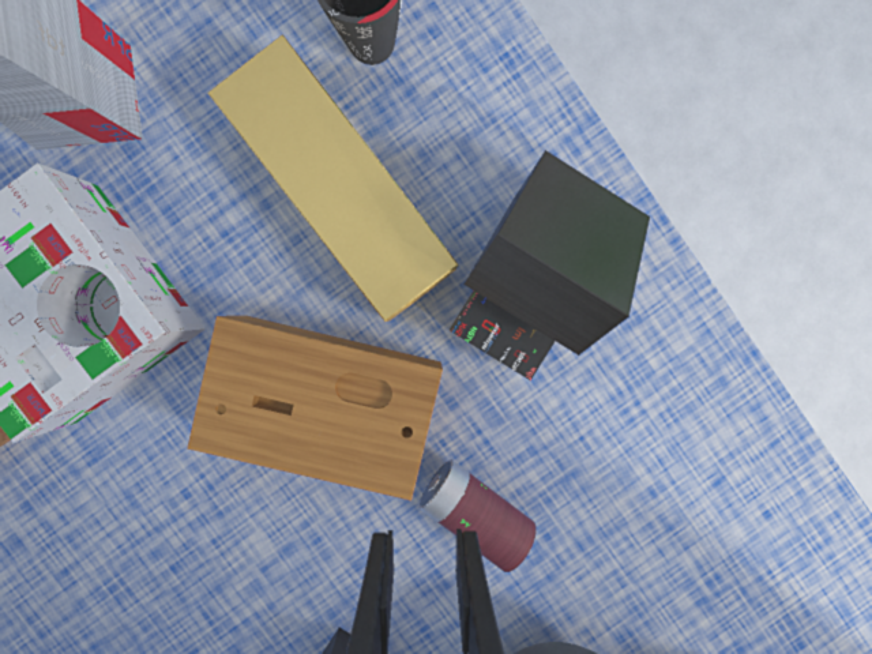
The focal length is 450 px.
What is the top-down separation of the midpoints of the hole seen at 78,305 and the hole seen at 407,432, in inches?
around 7 in
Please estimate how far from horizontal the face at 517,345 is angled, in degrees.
around 0°
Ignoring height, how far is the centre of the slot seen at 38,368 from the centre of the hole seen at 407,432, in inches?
around 8 in
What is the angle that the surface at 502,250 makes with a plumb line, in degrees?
around 39°
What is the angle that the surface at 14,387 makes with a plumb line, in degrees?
around 90°
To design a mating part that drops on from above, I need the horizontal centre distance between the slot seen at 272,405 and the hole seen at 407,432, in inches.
around 3 in
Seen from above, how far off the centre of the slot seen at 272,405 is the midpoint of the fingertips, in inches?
around 3 in
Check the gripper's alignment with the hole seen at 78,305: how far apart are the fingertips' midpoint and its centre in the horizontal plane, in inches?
around 8 in
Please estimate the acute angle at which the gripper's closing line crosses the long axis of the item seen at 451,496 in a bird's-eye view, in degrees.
around 38°
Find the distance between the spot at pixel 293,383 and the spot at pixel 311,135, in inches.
around 5 in
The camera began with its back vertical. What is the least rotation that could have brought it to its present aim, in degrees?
around 88°
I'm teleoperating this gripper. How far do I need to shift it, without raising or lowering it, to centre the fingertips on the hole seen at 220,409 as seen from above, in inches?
around 4 in
